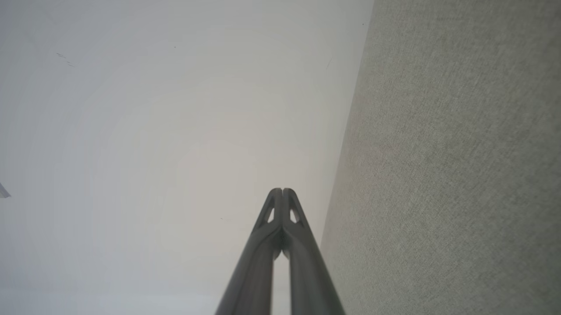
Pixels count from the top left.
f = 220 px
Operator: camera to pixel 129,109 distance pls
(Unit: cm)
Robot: Its depth is about 48.1 centimeters.
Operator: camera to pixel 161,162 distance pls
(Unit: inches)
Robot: I'd estimate 21.5 inches.
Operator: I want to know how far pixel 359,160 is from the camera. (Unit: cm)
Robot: Approximately 31.4 centimeters.
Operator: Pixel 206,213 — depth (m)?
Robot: The camera is 0.629 meters from pixel 206,213.
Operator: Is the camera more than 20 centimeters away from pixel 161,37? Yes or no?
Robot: yes
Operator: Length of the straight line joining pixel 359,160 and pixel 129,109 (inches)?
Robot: 19.6 inches or so.
